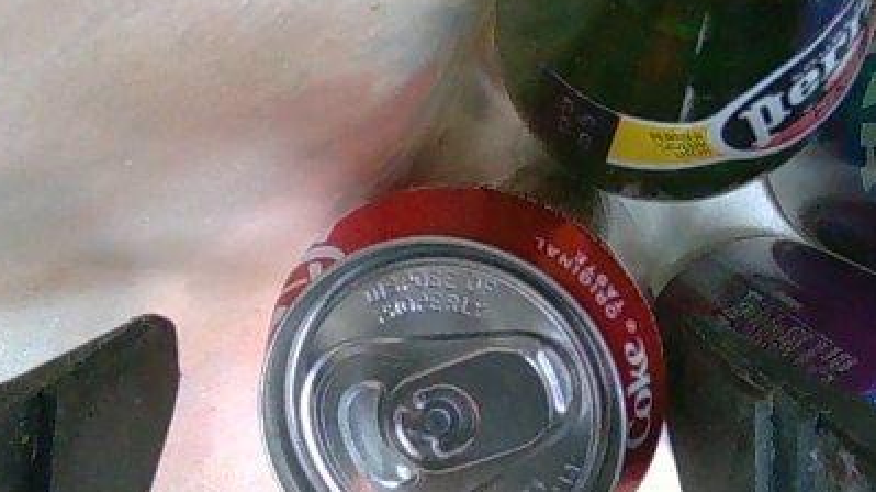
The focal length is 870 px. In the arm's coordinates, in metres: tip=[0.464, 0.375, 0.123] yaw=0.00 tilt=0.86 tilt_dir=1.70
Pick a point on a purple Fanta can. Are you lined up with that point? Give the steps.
Purple Fanta can: at (848, 326)
Where the gripper would land, going straight down: (420, 331)
Gap right in the picture ≈ 0.071 m
Gap up in the picture ≈ 0.002 m
Picture right, in the arm's axes = (cos(yaw), sin(yaw)) = (cos(0.00), sin(0.00)) = (1.000, 0.000)
Picture up, in the arm's axes = (-sin(yaw), cos(yaw)) = (0.000, 1.000)
Move = gap right × picture right + gap up × picture up = 0.071 × (1.000, 0.000) + 0.002 × (0.000, 1.000) = (0.071, 0.002) m
Goal = tip + move = (0.464, 0.375) + (0.071, 0.002) = (0.535, 0.377) m
Distance to move = √(0.071² + 0.002²) = 0.071 m
Lined up (within 0.02 m)? 0.071 ≥ 0.02, so no
